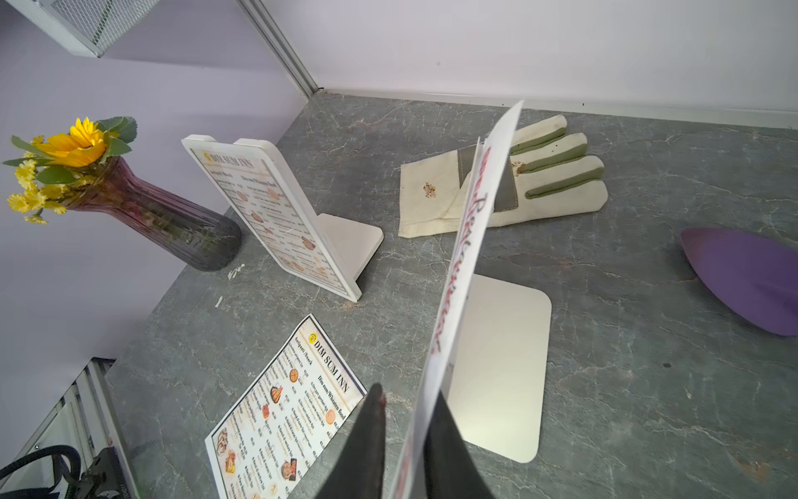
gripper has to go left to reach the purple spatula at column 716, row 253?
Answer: No.
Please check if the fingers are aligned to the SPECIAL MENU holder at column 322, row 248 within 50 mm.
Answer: No.
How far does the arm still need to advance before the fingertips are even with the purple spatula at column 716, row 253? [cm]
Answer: About 15.1 cm.
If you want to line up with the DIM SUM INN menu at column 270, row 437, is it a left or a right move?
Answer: Left.
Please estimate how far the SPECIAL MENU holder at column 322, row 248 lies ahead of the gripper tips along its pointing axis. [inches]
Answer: About 8.2 in.
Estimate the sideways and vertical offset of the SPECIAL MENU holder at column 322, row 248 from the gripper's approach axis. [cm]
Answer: Left: 8.9 cm, then down: 5.4 cm.
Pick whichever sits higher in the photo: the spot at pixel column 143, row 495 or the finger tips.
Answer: The finger tips.
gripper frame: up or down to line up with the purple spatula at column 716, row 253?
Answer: Down.
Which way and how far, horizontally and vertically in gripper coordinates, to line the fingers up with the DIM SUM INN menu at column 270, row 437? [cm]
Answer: Left: 16.3 cm, then down: 26.5 cm.
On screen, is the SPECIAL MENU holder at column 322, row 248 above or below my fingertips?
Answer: Above.
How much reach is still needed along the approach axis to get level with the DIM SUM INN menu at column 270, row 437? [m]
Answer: About 0.143 m.
